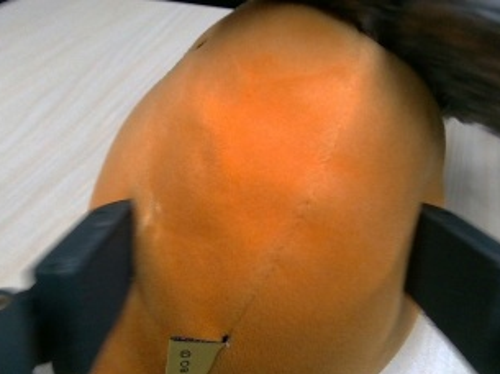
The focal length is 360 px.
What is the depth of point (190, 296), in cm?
7.6
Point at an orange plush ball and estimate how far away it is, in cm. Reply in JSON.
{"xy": [274, 164], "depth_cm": 7.1}
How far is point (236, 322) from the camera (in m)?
0.074
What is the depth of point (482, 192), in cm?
21.4
